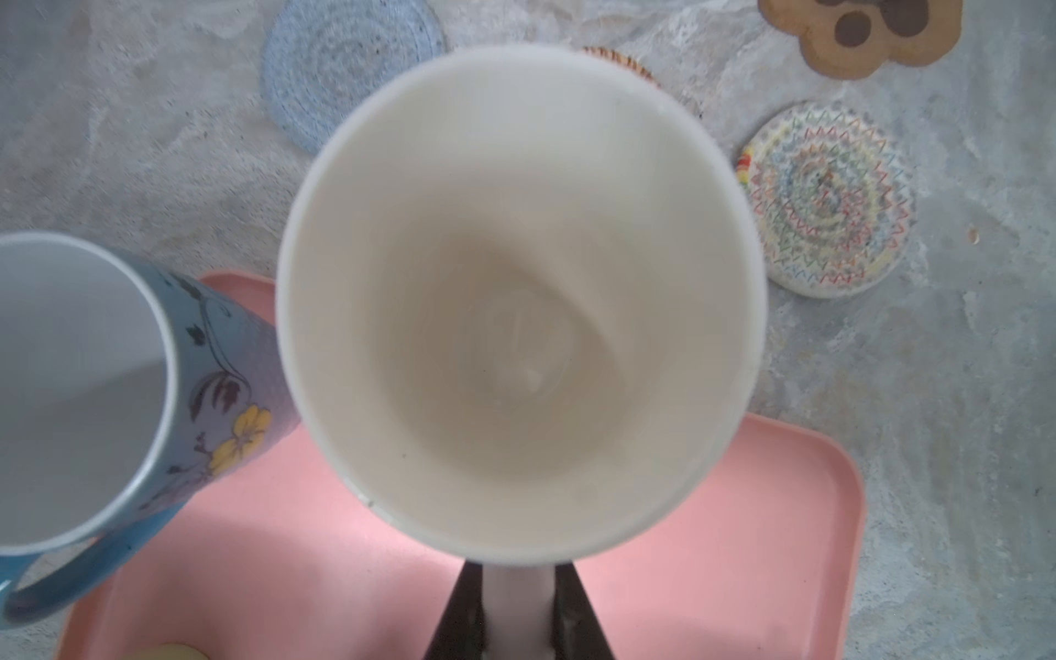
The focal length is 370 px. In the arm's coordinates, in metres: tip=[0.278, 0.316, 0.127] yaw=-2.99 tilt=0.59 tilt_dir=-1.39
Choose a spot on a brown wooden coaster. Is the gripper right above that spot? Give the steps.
Brown wooden coaster: at (852, 35)
Spot straight below the gripper: (508, 479)
Gap right in the picture ≈ 0.205 m
Gap up in the picture ≈ 0.241 m
Picture right, in the arm's axes = (cos(yaw), sin(yaw)) = (cos(-2.99), sin(-2.99)) = (-0.989, -0.151)
Picture up, in the arm's axes = (-sin(yaw), cos(yaw)) = (0.151, -0.989)
Move = gap right × picture right + gap up × picture up = 0.205 × (-0.989, -0.151) + 0.241 × (0.151, -0.989) = (-0.166, -0.269) m
Target = tip + move = (0.278, 0.316) + (-0.166, -0.269) = (0.112, 0.047) m
Length of the move = √((-0.166)² + (-0.269)²) = 0.316 m
Lined up (within 0.02 m)? 0.316 ≥ 0.02, so no
